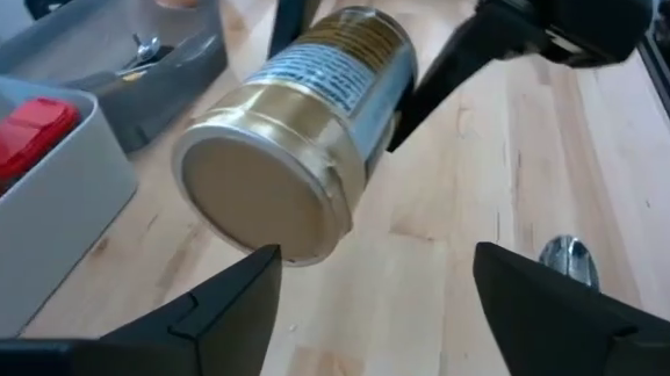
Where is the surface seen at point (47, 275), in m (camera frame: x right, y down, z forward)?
(-0.192, 0.059, 0.253)

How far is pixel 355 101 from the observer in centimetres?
12.1

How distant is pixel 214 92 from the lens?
0.411m

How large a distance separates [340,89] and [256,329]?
0.242 feet

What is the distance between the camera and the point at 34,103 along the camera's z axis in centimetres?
27.0

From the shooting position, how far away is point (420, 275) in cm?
25.6

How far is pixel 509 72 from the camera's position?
0.397 meters

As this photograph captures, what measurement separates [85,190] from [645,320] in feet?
1.004

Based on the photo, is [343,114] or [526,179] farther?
[526,179]

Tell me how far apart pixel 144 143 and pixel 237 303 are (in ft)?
1.073

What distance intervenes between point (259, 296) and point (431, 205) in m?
0.226

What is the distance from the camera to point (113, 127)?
12.61 inches

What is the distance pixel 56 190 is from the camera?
0.245 metres

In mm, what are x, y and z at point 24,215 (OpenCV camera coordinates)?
(-188, 17, 230)

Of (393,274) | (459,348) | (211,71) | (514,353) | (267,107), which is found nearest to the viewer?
(514,353)

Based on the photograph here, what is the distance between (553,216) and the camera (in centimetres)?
27.8

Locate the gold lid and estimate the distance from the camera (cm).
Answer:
(267,201), 11.5 cm

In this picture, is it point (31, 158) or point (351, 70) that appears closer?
point (351, 70)
